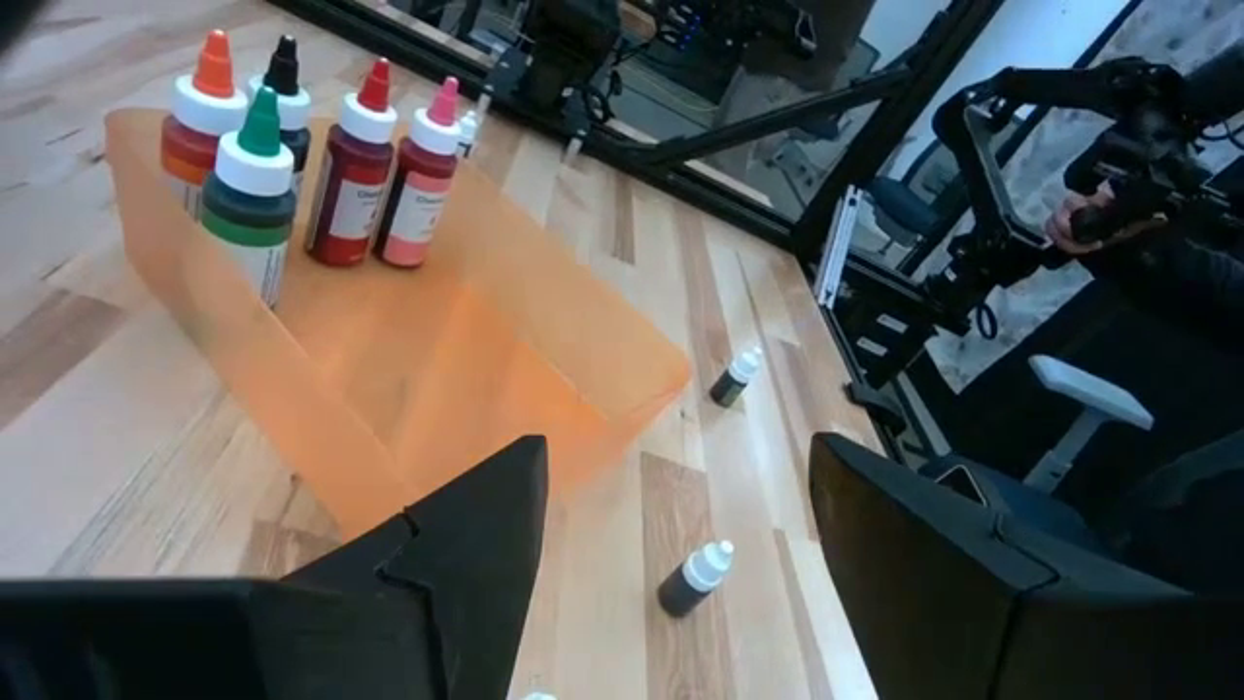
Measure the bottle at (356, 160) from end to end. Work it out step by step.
Physical size ≈ 12.2 cm
Edges: (333, 265), (379, 59)
Size in the image = √((379 − 333)² + (265 − 59)²) = 211 px
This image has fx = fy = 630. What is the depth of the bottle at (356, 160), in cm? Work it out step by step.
Depth = focal length × physical size / size in the image = 630 × 12.2 / 211 = 36.4 cm
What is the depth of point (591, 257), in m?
0.55
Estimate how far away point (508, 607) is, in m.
0.08
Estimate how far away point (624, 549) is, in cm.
32.4
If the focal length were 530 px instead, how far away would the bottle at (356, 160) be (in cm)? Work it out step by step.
Depth = focal length × physical size / size in the image = 530 × 12.2 / 211 = 30.6 cm
